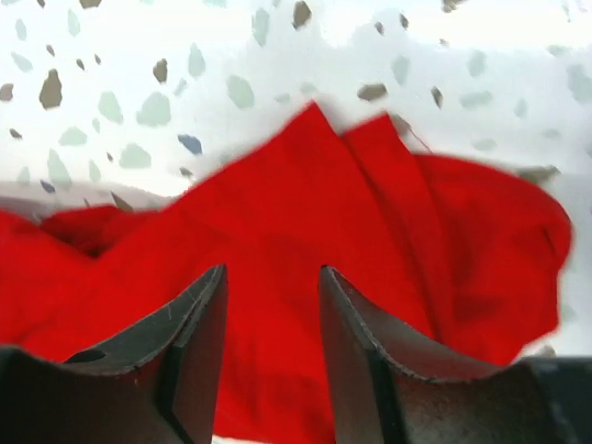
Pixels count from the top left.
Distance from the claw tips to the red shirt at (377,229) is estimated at 9 centimeters.
